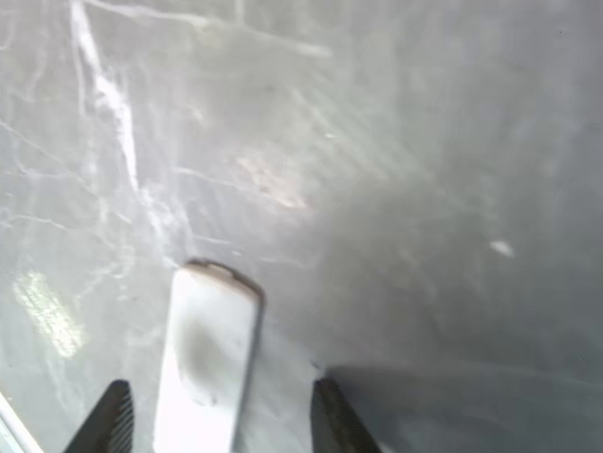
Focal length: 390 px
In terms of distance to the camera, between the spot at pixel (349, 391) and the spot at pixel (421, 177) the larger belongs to the spot at pixel (349, 391).
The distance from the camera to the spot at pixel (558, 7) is 6 cm.
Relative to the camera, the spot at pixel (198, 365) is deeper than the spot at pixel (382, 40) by 4 cm.
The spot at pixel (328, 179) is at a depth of 8 cm.
